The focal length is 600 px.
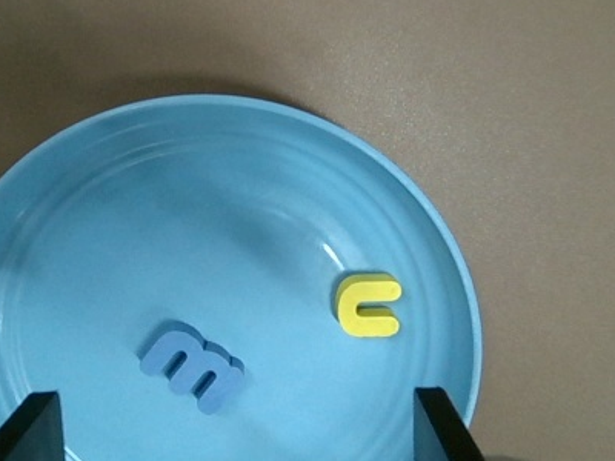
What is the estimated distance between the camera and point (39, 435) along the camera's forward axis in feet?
0.443

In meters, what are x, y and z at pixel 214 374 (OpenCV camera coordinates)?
(-0.037, 0.056, 0.238)

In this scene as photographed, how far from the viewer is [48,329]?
0.745 feet

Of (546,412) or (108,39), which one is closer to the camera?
(108,39)

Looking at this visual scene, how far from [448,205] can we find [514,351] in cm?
6.9

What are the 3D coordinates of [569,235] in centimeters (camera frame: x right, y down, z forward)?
(10.3, 0.2, 24.0)

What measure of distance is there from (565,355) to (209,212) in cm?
15.7

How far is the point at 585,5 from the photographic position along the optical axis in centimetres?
21.7

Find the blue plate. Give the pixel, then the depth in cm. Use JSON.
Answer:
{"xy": [243, 211], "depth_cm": 22.3}

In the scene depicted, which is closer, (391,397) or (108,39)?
(108,39)

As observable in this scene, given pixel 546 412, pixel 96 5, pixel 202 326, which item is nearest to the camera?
pixel 96 5

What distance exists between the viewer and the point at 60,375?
233mm

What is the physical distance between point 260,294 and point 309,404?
5.1 cm

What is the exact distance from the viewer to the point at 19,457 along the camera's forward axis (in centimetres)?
12.5

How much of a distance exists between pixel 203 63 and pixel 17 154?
78 millimetres

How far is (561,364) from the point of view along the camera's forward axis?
10.03 inches

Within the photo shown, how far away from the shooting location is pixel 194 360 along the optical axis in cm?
23.4

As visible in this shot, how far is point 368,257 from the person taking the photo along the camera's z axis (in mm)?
230
